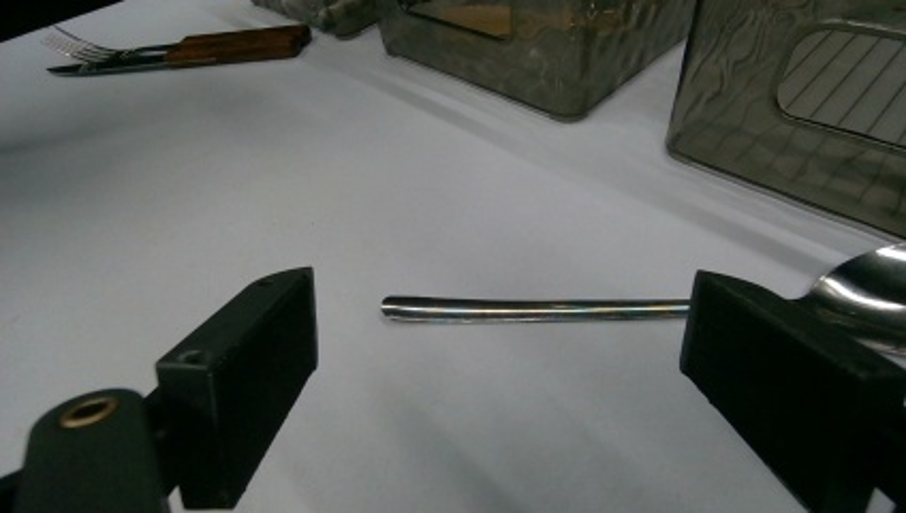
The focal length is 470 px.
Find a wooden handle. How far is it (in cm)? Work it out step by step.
Position in the image: (266, 43)
Opposite edges: (167, 54), (309, 39)
Size in pixels = √((309 − 167)² + (54 − 39)²) = 143 px
Real size ≈ 10.3 cm
Distance = focal length × real size ÷ size in pixels = 470 × 10.3 ÷ 143 = 33.9 cm
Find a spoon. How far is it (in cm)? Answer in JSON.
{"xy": [857, 296], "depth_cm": 13.3}
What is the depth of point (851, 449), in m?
0.060
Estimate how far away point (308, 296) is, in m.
0.089
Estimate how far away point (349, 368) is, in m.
0.149
